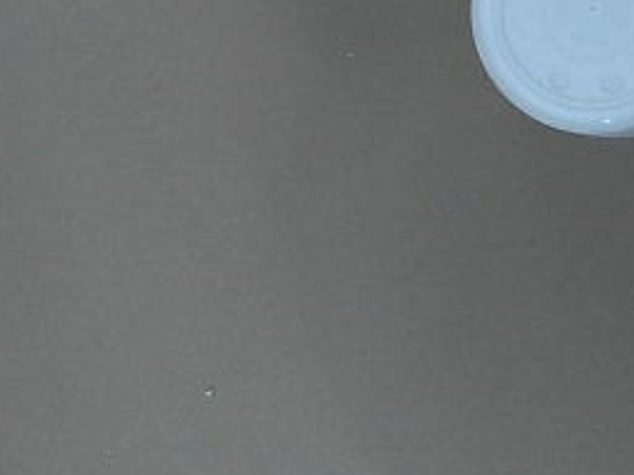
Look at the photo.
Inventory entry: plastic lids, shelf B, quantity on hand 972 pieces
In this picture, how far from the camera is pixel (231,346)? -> About 46.2 cm.
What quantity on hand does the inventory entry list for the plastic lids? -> The entry lists 972 pieces on hand.
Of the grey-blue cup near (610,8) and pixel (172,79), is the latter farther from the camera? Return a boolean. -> True
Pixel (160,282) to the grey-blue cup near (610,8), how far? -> About 26.3 cm.
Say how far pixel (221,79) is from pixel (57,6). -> About 7.3 cm.
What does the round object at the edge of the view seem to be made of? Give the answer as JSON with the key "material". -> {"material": "plastic"}
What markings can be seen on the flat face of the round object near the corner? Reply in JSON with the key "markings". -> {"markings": "faint small circles and a raised ring near the rim"}
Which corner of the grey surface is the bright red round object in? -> The round object is pale blue, not bright red, and it is in the top right corner.
